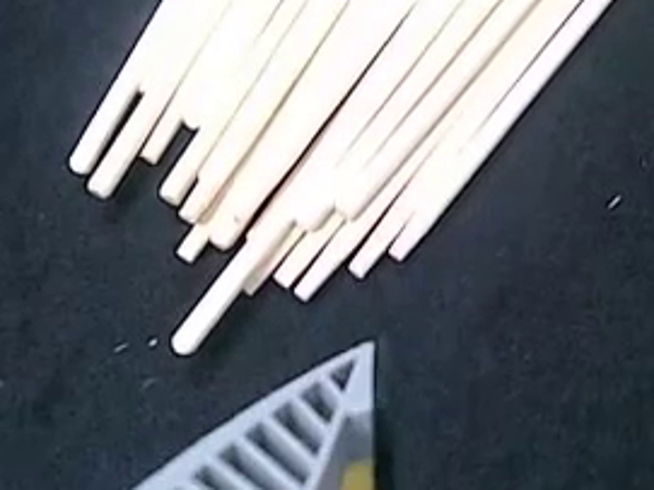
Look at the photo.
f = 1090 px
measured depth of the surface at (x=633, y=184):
26.3 centimetres
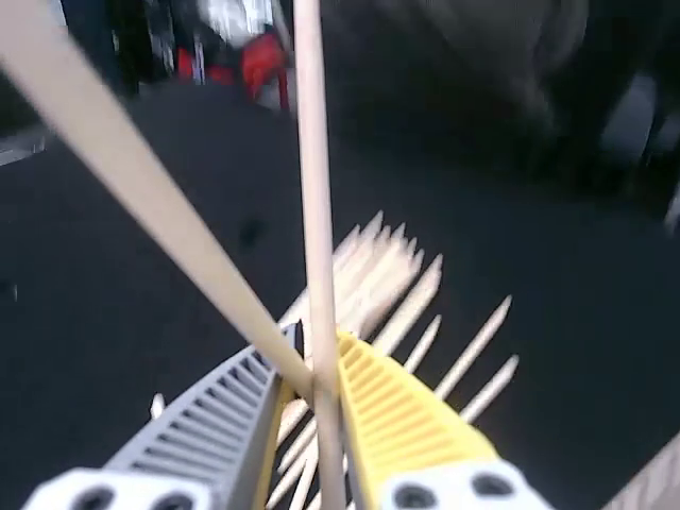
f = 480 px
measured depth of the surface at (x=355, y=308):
34.8 centimetres
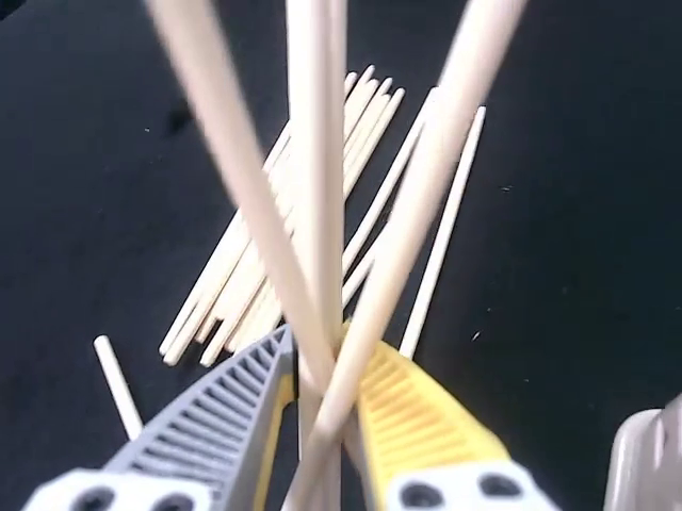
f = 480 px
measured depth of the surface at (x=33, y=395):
22.6 centimetres
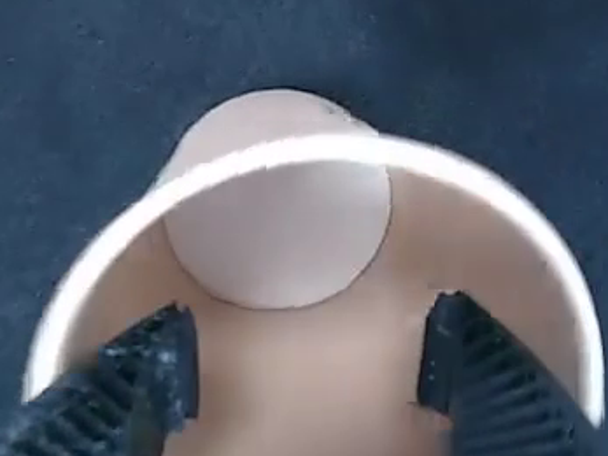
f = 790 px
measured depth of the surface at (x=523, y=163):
19.4 centimetres
